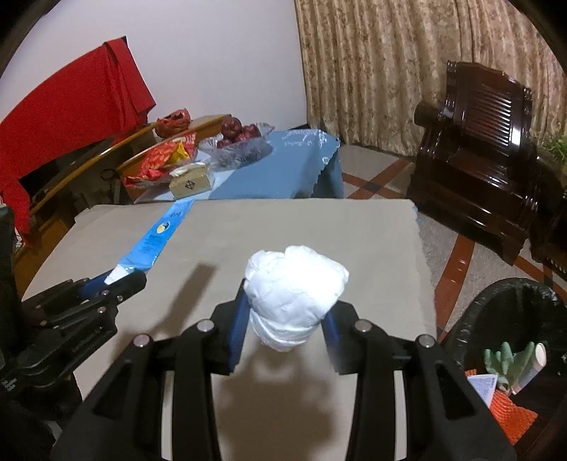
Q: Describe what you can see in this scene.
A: Black gripper fingers hold a crumpled white ball above a plain beige tabletop, while another black gripper at the left holds a blue and white item. Behind the table are a blue-covered surface with bags and a small box on it, a red cloth over wooden furniture, and a dark wooden chair by a patterned curtain. A dark round bin with assorted items in it is at the lower right.
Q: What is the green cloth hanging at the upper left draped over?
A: The cloth is red, and it's draped over wooden furniture.
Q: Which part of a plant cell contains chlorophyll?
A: The chloroplasts.
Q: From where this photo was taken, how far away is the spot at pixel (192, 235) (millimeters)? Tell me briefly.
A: Roughly 423 mm from the viewpoint.
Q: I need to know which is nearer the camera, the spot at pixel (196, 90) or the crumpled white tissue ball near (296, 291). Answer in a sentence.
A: It looks like the crumpled white tissue ball near (296, 291) is nearer.
